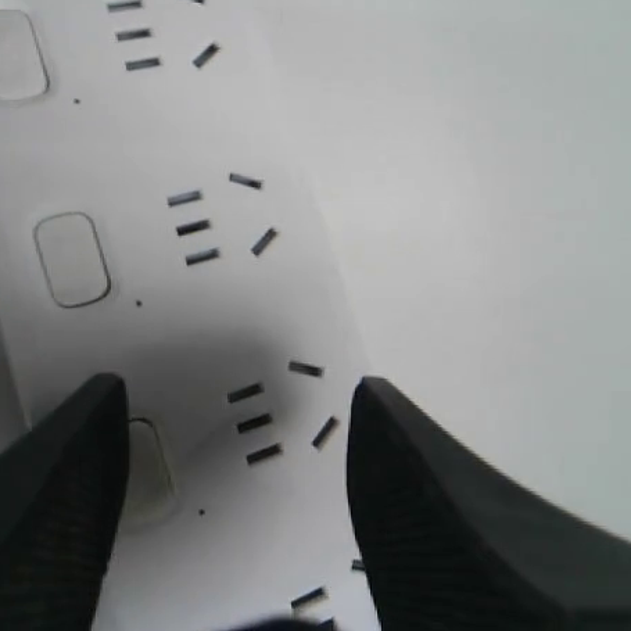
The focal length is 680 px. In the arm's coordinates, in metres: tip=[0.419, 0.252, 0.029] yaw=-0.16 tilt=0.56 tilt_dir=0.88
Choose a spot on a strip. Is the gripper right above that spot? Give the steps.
Strip: pixel (269, 451)
Where the gripper would land: (215, 451)
Gap right in the image ≈ 0.010 m
Gap up in the image ≈ 0.000 m
Image right, in the arm's axes = (cos(yaw), sin(yaw)) = (cos(-0.16), sin(-0.16)) = (0.987, -0.159)
Image up, in the arm's axes = (-sin(yaw), cos(yaw)) = (0.159, 0.987)
Move = gap right · image right + gap up · image up = 0.010 · (0.987, -0.159) + 0.000 · (0.159, 0.987) = (0.010, -0.002) m
New position = tip + move = (0.419, 0.252) + (0.010, -0.002) = (0.429, 0.250) m
Distance to move = √(0.010² + (-0.002)²) = 0.010 m
Lined up (within 0.02 m)? 0.010 < 0.02, so yes
